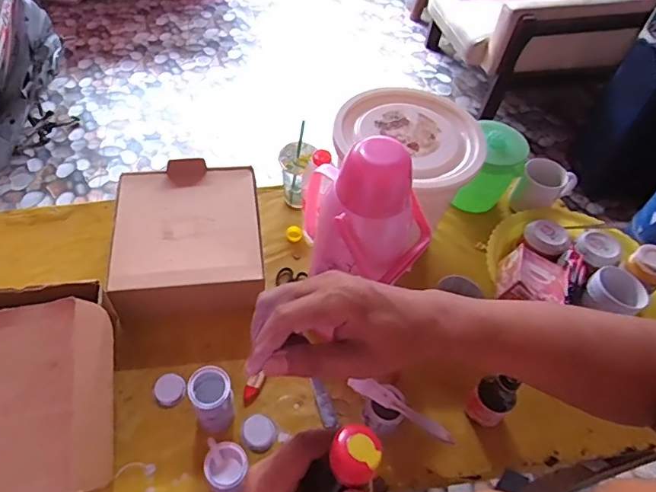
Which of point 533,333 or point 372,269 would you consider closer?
point 533,333

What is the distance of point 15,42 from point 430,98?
5.643 feet

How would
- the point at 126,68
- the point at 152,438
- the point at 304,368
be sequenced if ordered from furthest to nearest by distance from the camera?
1. the point at 126,68
2. the point at 152,438
3. the point at 304,368

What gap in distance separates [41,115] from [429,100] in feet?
6.291

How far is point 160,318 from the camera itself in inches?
32.15

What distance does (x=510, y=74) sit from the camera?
7.309 ft

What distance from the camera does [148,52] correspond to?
102.07 inches

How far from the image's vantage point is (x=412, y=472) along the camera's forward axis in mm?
752

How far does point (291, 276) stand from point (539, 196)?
513mm

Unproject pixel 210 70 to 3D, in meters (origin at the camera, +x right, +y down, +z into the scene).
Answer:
(-0.644, -0.963, 2.549)

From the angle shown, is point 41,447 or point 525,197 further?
point 525,197

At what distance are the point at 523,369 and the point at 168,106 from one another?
7.327 feet

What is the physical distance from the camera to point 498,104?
2485 mm

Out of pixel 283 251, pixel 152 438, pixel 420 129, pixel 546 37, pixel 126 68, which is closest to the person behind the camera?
pixel 152 438

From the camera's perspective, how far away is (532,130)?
230.2 cm

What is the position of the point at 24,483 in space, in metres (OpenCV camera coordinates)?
(-0.373, 0.290, 0.586)

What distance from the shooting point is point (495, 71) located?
2.215 meters

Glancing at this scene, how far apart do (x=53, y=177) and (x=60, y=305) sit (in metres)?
1.543

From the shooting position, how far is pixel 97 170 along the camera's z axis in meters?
1.993

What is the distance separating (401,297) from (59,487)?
51.6cm

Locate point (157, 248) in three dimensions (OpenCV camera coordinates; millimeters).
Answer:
(-289, 4, 804)

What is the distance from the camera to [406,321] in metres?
0.348

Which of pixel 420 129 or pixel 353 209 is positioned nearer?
pixel 353 209
